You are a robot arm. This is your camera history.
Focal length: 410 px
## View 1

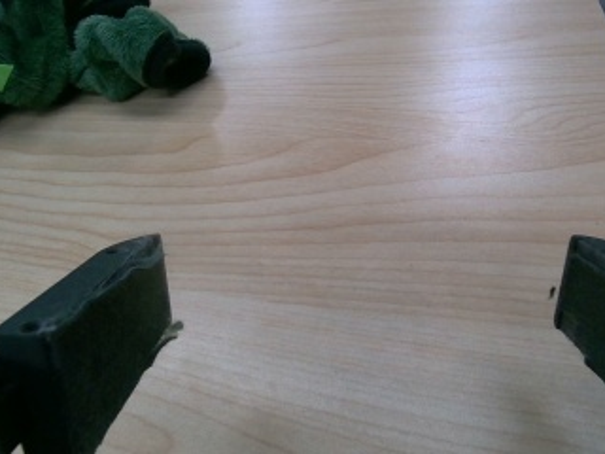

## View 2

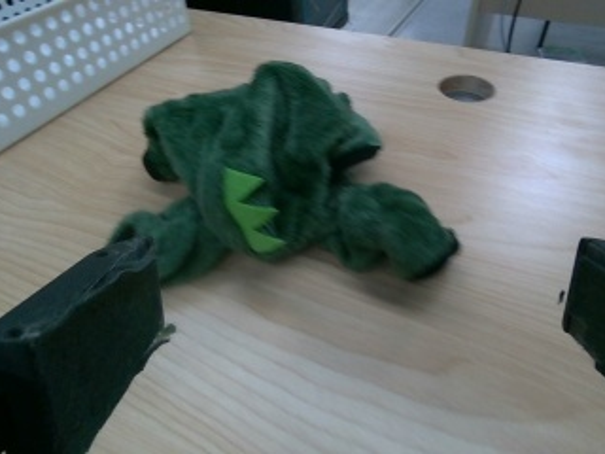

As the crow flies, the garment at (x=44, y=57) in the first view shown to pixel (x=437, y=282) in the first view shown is 24.4 cm.
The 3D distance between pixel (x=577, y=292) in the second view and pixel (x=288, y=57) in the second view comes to 40.2 cm.
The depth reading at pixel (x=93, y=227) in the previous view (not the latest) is 17.9 cm.
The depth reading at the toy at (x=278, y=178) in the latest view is 22.8 cm.
